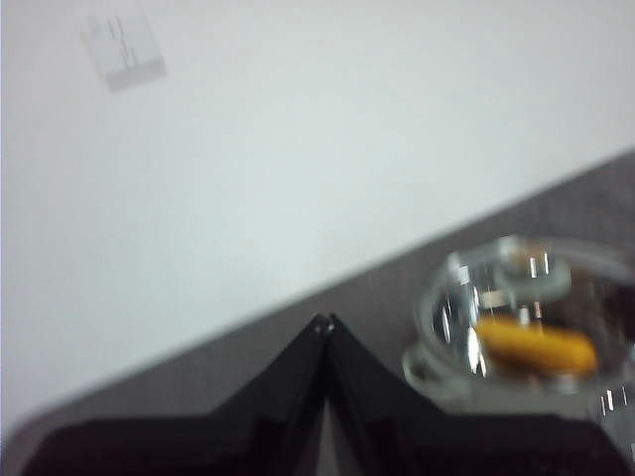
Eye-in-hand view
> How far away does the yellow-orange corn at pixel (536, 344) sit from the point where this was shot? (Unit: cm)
48.0cm
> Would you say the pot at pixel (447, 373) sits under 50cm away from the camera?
yes
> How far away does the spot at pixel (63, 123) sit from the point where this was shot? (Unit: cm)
62.9cm
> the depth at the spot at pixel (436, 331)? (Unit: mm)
488mm
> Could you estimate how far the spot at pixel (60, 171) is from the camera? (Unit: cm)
64.9cm
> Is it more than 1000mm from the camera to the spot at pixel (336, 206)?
no
